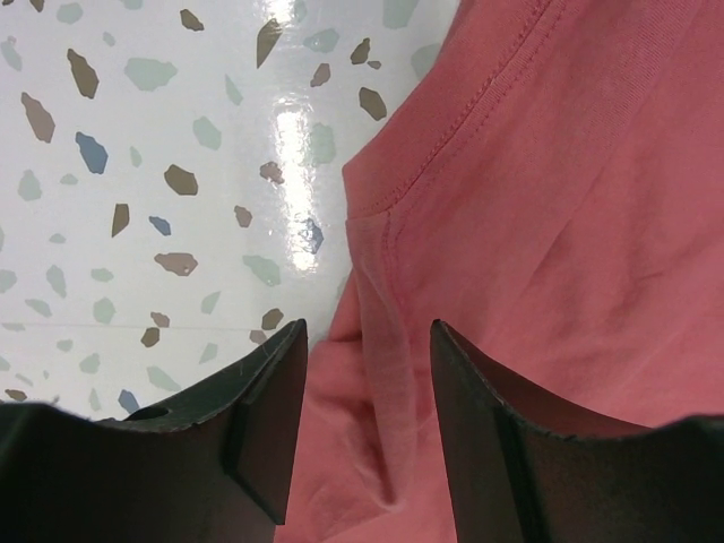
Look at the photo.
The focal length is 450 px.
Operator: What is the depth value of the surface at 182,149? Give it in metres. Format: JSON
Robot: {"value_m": 0.191}
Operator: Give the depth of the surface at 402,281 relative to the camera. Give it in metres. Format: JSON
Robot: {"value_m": 0.185}
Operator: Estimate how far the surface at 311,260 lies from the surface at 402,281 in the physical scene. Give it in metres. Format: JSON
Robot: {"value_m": 0.045}
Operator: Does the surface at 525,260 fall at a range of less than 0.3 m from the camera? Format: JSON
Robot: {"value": true}
